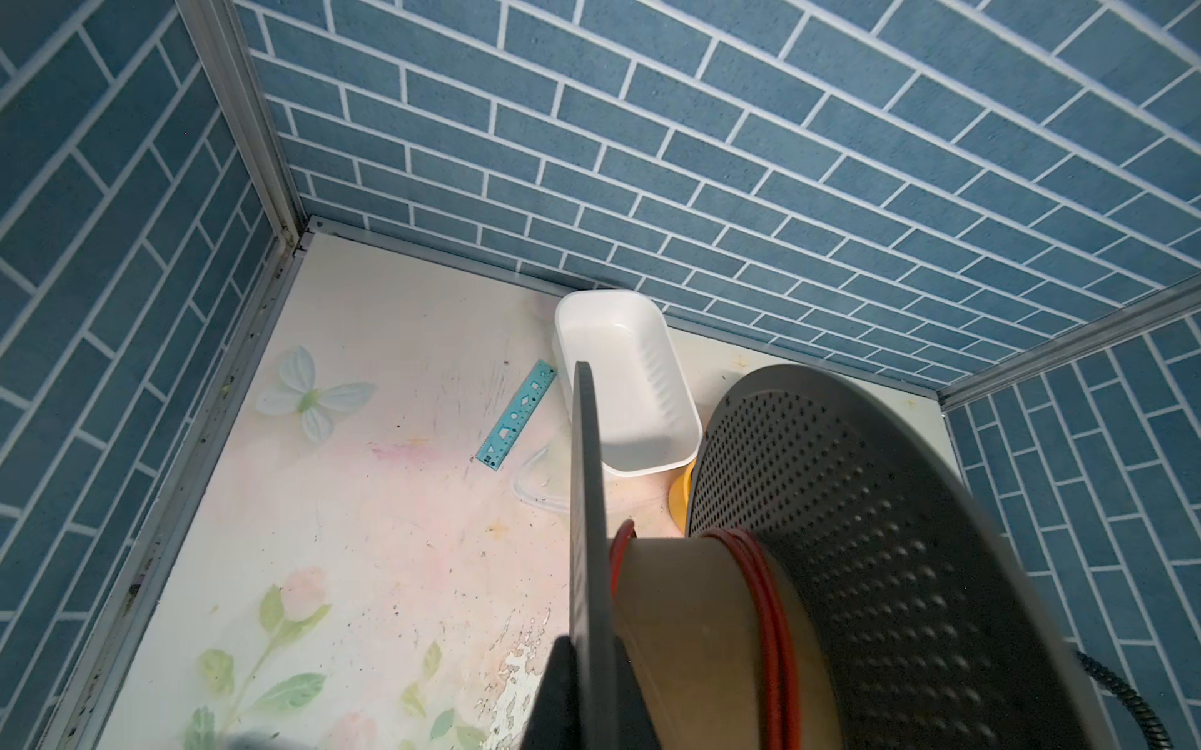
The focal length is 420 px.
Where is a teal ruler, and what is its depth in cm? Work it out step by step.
Location: (535, 386)
Edges: (485, 464), (549, 365)
Size in pixels = sqrt((549 - 485)^2 + (464 - 365)^2) = 118 px
Actual size ≈ 15.5 cm
Distance from the camera = focal length * actual size / size in pixels = 420 * 15.5 / 118 = 55.2 cm
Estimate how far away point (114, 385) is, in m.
0.36
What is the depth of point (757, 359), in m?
0.72
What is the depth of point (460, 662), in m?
0.43
